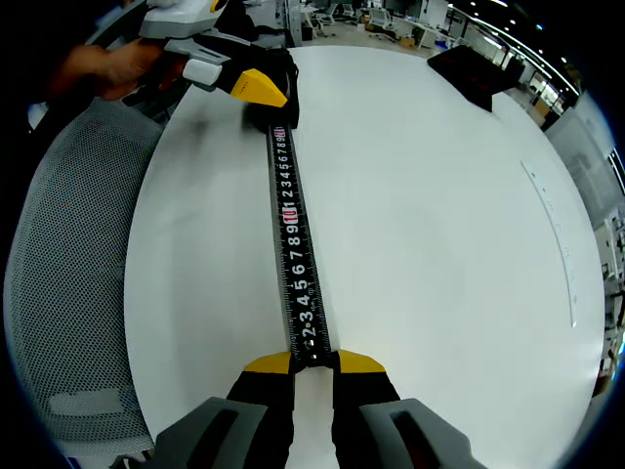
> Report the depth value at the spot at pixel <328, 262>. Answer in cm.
14.5 centimeters.
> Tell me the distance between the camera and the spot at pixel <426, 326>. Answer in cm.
Roughly 12.7 centimeters.
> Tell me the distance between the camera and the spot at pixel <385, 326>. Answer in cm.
12.9 centimeters.
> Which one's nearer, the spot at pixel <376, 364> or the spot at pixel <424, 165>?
It's the spot at pixel <376, 364>.
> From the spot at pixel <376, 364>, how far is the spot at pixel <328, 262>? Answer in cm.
Looks like 7.8 centimeters.
